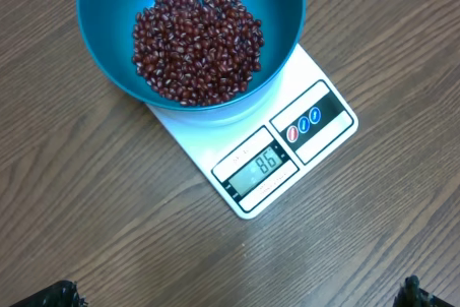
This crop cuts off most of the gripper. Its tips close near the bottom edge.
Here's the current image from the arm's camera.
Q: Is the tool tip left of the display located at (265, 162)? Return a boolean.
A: true
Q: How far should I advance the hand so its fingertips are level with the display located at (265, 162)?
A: Around 8.7 inches to go.
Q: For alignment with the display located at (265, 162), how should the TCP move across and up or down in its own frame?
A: Go 0.9 inches right and 1.9 inches down.
